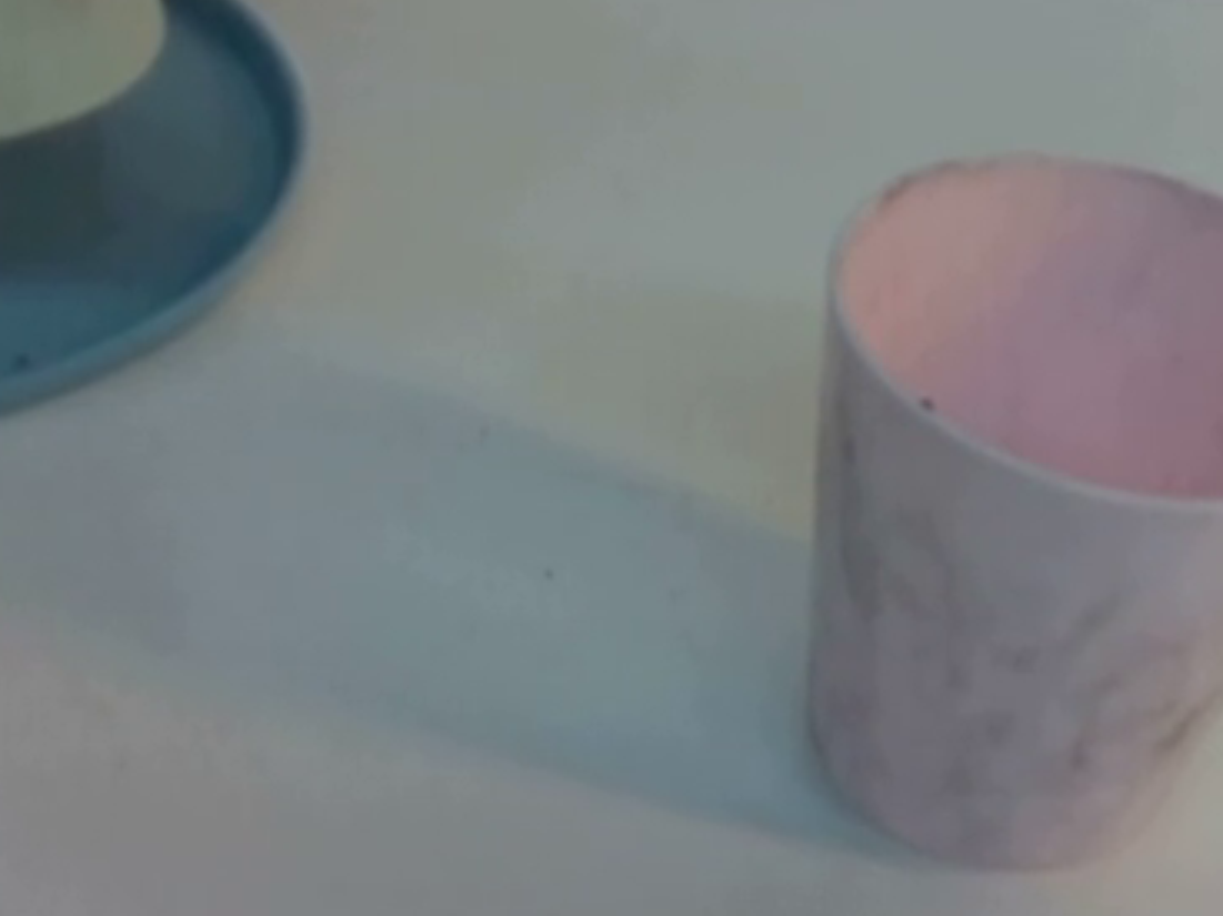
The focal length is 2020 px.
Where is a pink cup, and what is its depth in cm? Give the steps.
Position in the image: (1104, 401)
Endpoints: (1072, 859), (1127, 172)
Size in pixels = sqrt((1127 - 1072)^2 + (859 - 172)^2) = 689 px
Physical size ≈ 9.6 cm
Depth = focal length * physical size / size in pixels = 2020 * 9.6 / 689 = 28.1 cm
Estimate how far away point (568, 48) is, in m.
0.399
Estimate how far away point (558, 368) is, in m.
0.337
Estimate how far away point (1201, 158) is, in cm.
41.1
